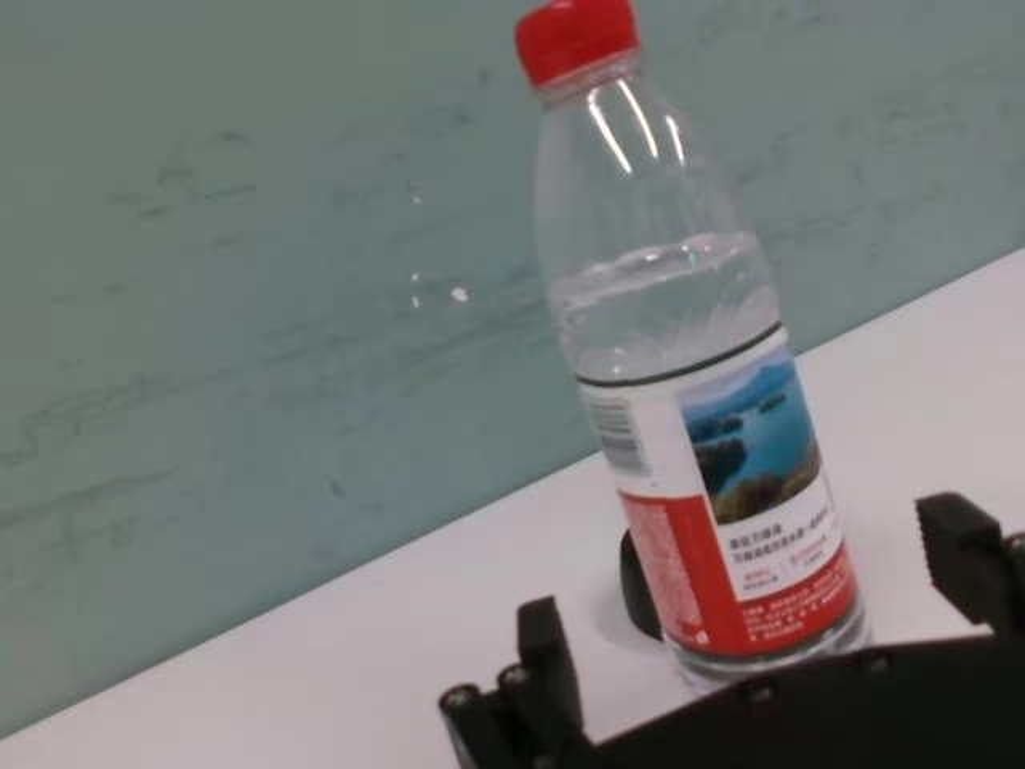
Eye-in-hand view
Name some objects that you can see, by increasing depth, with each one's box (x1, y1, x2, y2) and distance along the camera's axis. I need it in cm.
1. clear plastic water bottle: [516, 0, 868, 689]; 25.4 cm
2. black round object: [620, 532, 661, 639]; 38.0 cm

